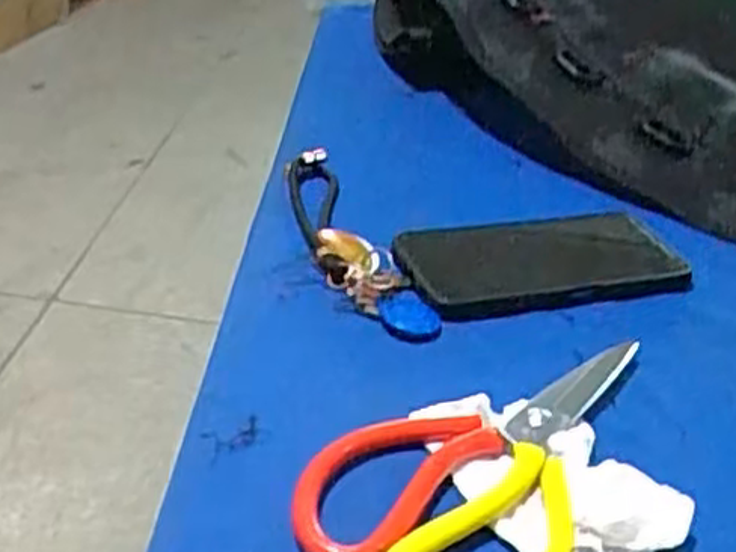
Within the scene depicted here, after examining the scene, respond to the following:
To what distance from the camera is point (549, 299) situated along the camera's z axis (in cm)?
56.4

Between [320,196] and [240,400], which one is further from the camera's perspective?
[320,196]

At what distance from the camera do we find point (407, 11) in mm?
861

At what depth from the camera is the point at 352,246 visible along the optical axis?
577 mm

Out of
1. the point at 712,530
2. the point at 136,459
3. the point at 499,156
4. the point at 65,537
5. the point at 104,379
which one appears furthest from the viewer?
the point at 104,379

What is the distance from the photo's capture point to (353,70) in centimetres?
91.3

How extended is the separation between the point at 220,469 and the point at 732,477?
0.232m

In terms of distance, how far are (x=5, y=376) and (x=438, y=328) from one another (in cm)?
129.0

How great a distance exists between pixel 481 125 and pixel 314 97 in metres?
0.191

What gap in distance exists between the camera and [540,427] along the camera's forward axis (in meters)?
0.453

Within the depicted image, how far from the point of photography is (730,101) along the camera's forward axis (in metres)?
0.788

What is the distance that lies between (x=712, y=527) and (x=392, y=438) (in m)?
0.142

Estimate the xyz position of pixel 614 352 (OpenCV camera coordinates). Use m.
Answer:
(0.124, 0.038, 0.508)

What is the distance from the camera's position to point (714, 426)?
0.489 metres

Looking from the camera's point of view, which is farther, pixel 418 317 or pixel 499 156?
pixel 499 156

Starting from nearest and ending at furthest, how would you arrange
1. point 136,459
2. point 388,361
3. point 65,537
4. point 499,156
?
point 388,361, point 499,156, point 65,537, point 136,459

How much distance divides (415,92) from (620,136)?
19.0 centimetres

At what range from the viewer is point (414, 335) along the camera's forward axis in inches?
20.54

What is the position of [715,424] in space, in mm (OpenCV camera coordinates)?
(169, 72, 489)

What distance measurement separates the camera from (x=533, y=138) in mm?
741

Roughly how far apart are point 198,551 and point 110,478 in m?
1.108

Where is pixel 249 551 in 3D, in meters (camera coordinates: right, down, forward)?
(-0.046, 0.107, 0.394)
